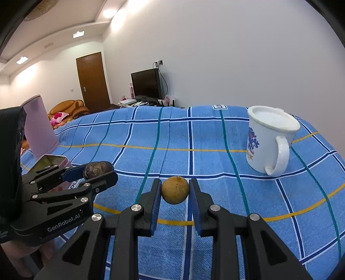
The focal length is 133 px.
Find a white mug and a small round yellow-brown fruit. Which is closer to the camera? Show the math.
White mug: at (269, 140), depth ≈ 15.4 cm
Small round yellow-brown fruit: at (175, 190), depth ≈ 10.6 cm
Comparison: 10.6 < 15.4
Answer: small round yellow-brown fruit
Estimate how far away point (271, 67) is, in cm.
64.9
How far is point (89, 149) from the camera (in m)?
0.31
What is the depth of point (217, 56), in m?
0.96
